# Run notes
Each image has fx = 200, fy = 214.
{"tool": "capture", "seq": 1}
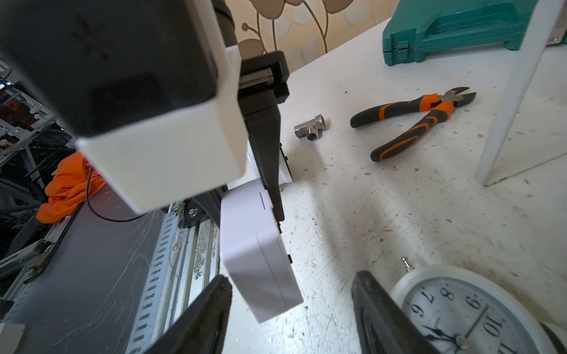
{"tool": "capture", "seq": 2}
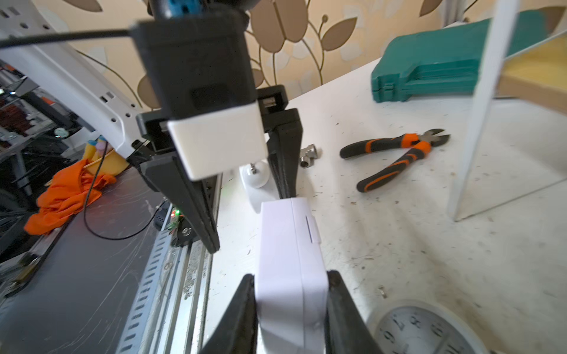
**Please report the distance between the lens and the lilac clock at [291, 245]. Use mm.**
about 91 mm

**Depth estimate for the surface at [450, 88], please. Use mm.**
about 335 mm

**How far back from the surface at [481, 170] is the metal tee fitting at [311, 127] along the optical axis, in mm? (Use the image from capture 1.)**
about 134 mm

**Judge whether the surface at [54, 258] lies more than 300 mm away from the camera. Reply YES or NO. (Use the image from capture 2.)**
YES

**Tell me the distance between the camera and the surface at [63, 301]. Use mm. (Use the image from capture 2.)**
about 346 mm

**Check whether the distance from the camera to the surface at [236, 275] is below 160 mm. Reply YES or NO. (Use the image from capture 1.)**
YES

